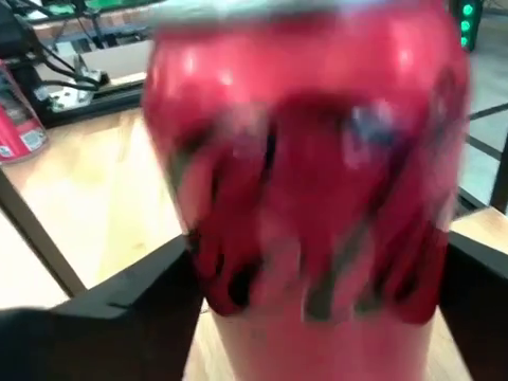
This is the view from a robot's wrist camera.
Question: Find the gripper displacement, left-right and up-down in the camera view, that aligns it with the red can @ x=306, y=102.
(a) left: 0.7 cm / up: 4.9 cm
(b) left: 0.7 cm / down: 4.9 cm
Answer: (a)

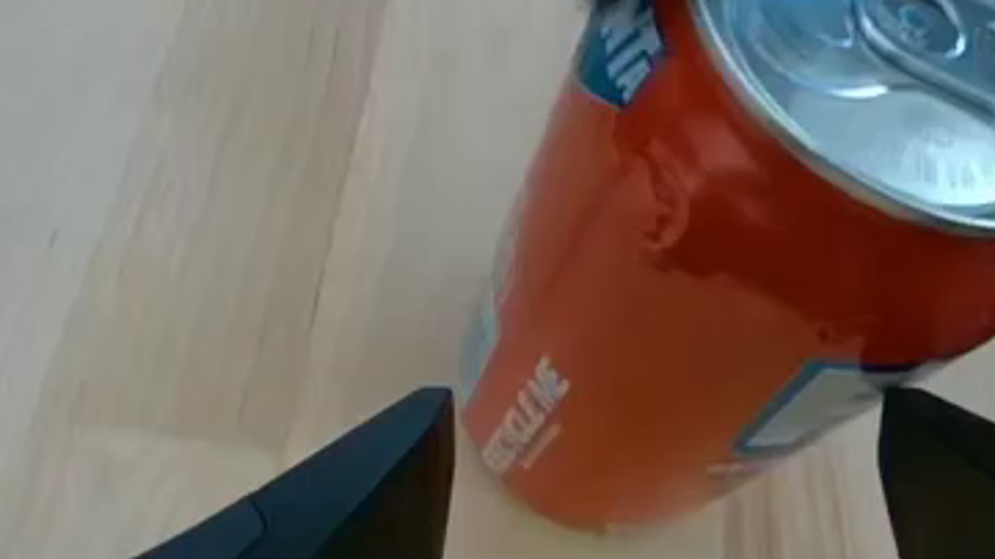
Question: Find the gripper displacement, left-right and up-down in the camera view, that aligns it with the can.
(a) right: 1.4 cm / down: 3.6 cm
(b) right: 1.4 cm / up: 3.6 cm
Answer: (b)

